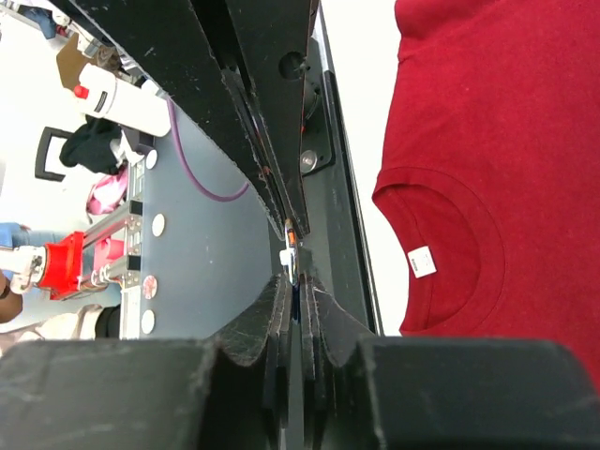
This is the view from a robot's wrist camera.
The front-to-back separation from the spot at pixel x=517, y=128 back to the spot at pixel x=204, y=325 is 24.5 cm.
Taking depth into account, the spot at pixel x=482, y=141 and the spot at pixel x=312, y=307 are 29.9 cm apart.
Seen from the camera, the spot at pixel x=268, y=427 lies at a depth of 6.2 cm.
